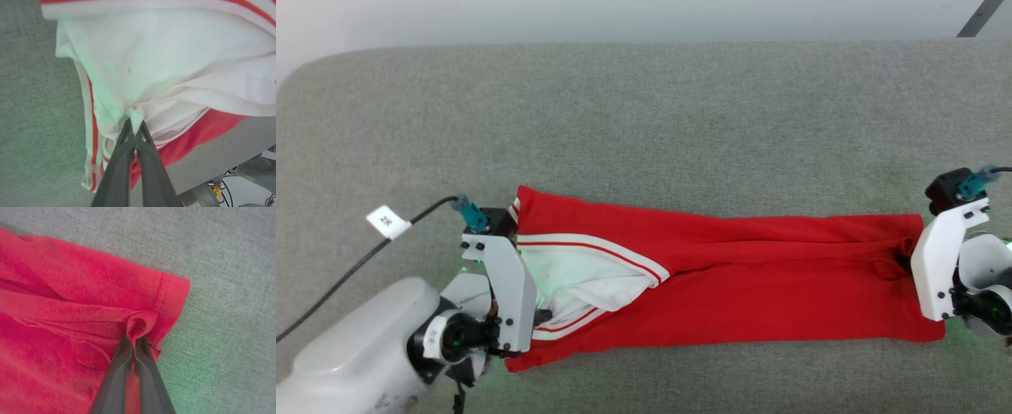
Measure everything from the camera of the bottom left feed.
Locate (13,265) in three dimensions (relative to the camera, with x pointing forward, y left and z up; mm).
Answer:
(82, 76, 28)

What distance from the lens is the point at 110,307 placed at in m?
0.085

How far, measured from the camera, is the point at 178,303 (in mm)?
86

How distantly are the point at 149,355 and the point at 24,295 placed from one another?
8.3 centimetres

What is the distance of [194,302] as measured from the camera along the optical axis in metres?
0.091

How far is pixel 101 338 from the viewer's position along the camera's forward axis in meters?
0.089

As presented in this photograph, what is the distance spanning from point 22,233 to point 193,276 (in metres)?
0.110

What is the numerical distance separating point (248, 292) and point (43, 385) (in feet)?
0.490

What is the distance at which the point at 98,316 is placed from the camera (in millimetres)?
85

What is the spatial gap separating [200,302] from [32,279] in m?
0.106

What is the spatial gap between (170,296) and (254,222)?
0.072m

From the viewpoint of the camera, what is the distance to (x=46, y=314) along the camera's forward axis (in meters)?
0.084

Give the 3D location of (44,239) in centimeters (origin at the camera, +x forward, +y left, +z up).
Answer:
(8.2, 5.6, 4.3)

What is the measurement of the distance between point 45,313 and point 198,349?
9.9 centimetres

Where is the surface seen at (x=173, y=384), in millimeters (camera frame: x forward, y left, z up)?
(97, -24, -50)

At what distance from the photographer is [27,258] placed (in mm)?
80

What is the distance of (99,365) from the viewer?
3.66 inches

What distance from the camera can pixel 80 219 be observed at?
84mm
